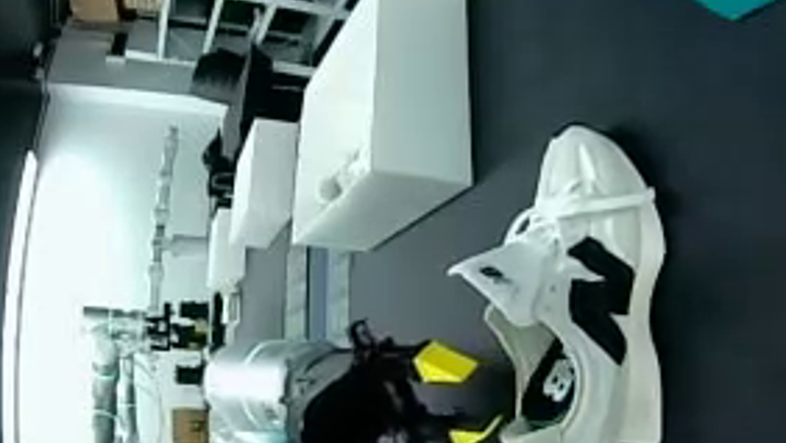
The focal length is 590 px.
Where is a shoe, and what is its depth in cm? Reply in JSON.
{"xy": [567, 288], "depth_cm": 43.6}
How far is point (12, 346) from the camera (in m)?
3.577
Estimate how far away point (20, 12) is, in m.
3.204
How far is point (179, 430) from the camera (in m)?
4.089
